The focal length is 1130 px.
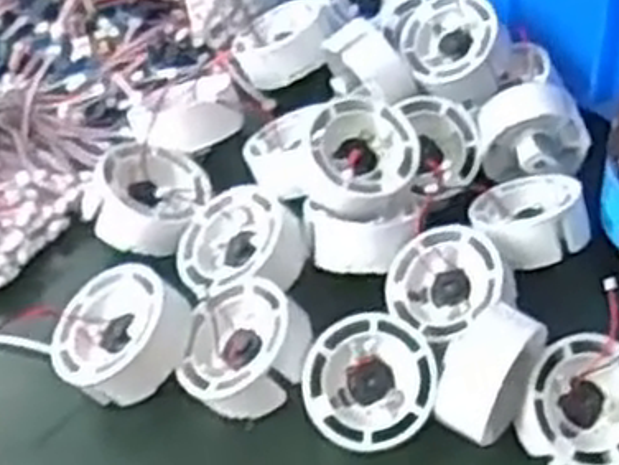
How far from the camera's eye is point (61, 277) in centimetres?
57.0

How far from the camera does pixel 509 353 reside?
465 millimetres

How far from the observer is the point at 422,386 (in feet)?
1.555

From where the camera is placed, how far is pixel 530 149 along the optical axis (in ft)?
1.818

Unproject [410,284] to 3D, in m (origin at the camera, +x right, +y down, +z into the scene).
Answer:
(0.046, 0.023, 0.514)

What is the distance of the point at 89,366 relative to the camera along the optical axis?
498 millimetres

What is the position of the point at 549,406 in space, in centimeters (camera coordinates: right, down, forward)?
(9.8, 7.1, 46.2)

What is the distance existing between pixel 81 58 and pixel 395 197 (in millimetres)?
223

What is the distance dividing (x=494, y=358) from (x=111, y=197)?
0.640ft

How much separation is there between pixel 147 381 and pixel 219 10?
9.15 inches

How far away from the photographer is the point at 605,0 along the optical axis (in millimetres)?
549

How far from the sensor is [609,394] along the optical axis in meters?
0.469

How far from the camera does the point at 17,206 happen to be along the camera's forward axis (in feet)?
1.859

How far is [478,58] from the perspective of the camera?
1.860 feet

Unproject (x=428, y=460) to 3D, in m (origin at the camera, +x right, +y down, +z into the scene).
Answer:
(0.051, 0.096, 0.485)

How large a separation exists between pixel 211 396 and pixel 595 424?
6.28 inches
